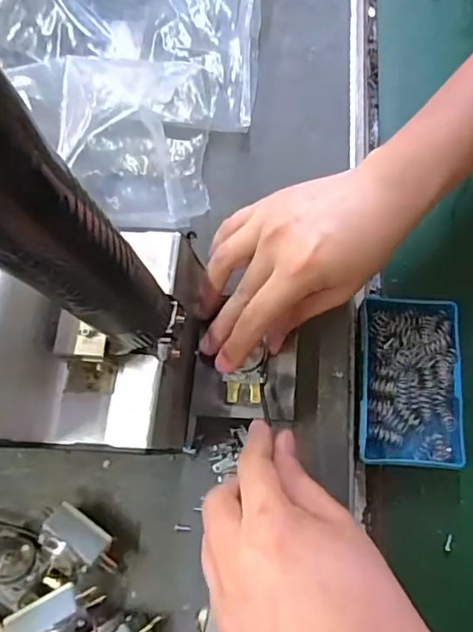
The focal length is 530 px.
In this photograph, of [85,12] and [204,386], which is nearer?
[204,386]

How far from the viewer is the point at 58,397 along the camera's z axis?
303 millimetres

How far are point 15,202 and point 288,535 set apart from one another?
180 mm

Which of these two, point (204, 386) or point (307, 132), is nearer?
point (204, 386)

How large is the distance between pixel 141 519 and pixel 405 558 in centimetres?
17.7

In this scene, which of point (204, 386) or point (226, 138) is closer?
point (204, 386)

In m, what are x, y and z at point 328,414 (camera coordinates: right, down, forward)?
(0.066, 0.064, 0.359)

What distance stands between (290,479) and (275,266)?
11.3 cm

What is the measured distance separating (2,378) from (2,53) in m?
0.278

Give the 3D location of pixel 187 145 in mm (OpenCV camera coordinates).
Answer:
(-34, -135, 409)

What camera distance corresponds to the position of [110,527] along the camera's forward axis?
14.33 inches

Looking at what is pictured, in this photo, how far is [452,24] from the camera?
462 mm

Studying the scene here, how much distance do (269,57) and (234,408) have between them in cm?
28.9

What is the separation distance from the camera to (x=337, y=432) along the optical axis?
357mm

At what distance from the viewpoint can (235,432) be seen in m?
0.361

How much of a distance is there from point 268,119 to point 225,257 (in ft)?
0.501

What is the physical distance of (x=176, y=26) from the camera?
39.6 cm

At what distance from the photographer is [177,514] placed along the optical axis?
359mm

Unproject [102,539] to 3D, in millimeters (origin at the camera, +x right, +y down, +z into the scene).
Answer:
(-75, 129, 337)

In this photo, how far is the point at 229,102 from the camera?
431mm

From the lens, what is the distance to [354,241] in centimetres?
29.6
